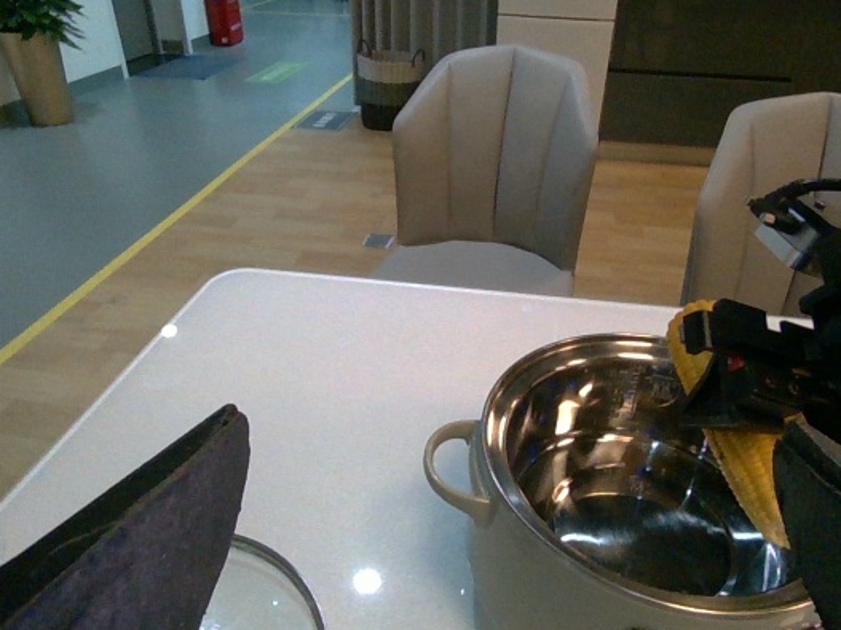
Along the gripper's pointing direction, how far is the fingertip plane from the pot seen at column 532, row 610? A rough figure will do. Reply in plain English.
=> Around 15 centimetres forward.
State whether the corn seen at column 746, row 472 appears left or right of the gripper. Reply in plain English.
=> Hmm, right.
Teleop question: on the wrist feed, do I drive up or down to aim at the corn seen at column 746, row 472? Reply in plain English.
=> Needs to go down.
Horizontal and vertical move so the jaws point at the pot seen at column 532, row 610? A rough figure will do. Reply in plain English.
=> Needs 4 centimetres to the right and 27 centimetres down to point at the pot seen at column 532, row 610.
How far in the gripper's pointing direction does the corn seen at column 746, row 472 lie beyond the fingertips? A rough figure will do. Reply in plain English.
=> 14 centimetres more.
